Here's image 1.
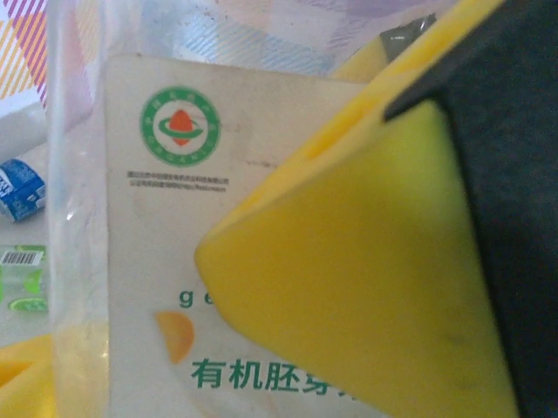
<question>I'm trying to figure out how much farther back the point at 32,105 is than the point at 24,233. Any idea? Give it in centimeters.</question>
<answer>7cm</answer>
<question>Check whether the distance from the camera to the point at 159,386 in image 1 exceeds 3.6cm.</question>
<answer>yes</answer>
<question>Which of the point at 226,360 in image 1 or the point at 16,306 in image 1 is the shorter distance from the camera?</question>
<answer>the point at 226,360 in image 1</answer>
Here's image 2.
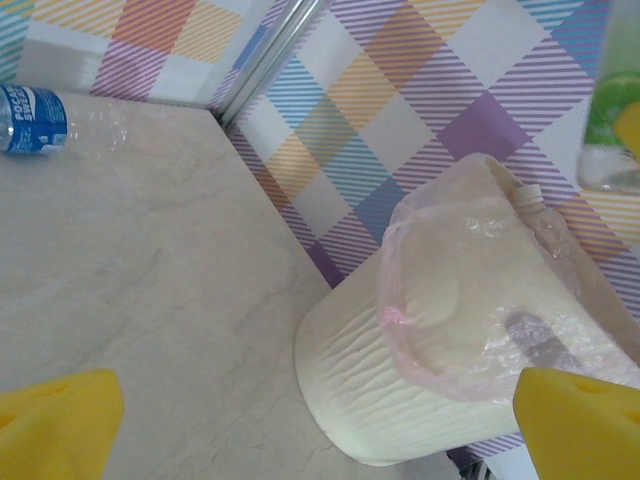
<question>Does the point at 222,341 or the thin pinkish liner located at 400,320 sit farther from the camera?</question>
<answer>the point at 222,341</answer>
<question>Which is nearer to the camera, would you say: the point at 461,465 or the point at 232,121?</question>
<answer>the point at 461,465</answer>
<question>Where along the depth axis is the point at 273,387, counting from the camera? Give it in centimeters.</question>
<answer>43cm</answer>
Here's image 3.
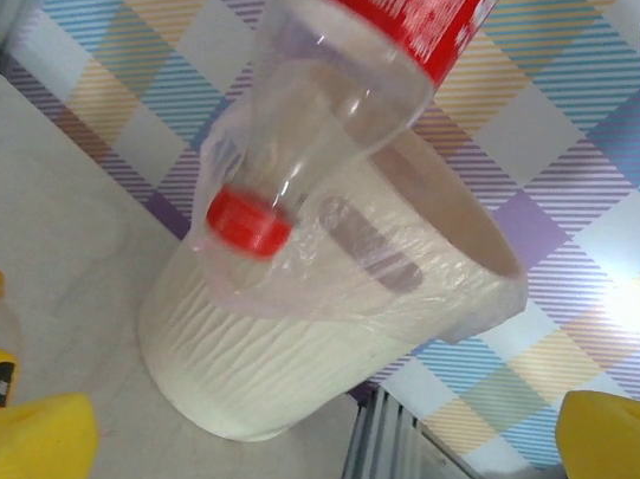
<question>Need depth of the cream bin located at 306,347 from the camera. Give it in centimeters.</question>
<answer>36cm</answer>
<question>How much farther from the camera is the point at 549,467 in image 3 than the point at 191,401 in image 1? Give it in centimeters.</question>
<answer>61cm</answer>
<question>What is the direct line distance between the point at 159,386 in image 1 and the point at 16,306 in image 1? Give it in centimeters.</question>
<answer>35cm</answer>
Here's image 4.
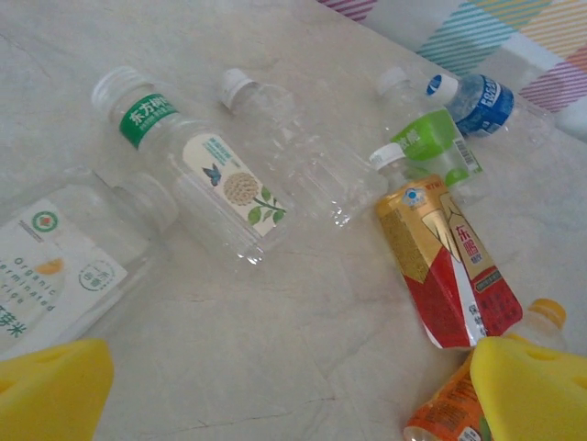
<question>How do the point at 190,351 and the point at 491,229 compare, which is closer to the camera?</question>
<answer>the point at 190,351</answer>
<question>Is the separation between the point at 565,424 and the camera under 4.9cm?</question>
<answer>no</answer>
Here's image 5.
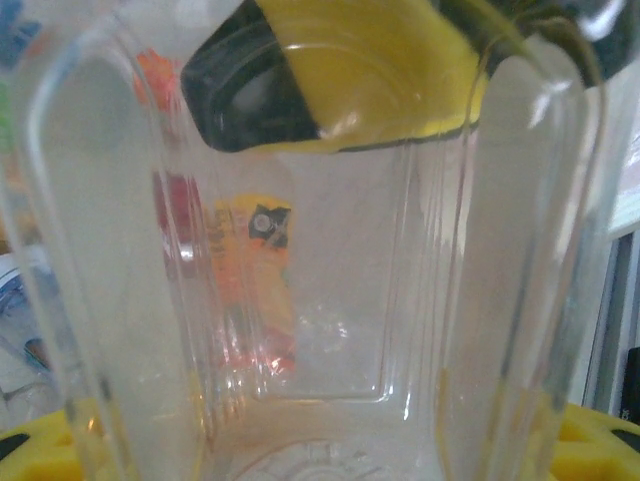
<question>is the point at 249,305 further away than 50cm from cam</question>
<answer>no</answer>
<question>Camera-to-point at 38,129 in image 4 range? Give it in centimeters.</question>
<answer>25cm</answer>
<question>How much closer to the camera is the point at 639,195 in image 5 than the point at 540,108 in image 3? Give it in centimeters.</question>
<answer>18cm</answer>
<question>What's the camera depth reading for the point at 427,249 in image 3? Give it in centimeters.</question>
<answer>30cm</answer>
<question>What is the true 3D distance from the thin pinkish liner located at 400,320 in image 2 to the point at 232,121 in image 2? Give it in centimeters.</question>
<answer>54cm</answer>
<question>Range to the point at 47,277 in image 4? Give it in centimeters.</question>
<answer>18cm</answer>
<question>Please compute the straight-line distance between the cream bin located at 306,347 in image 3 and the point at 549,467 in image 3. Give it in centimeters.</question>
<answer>54cm</answer>
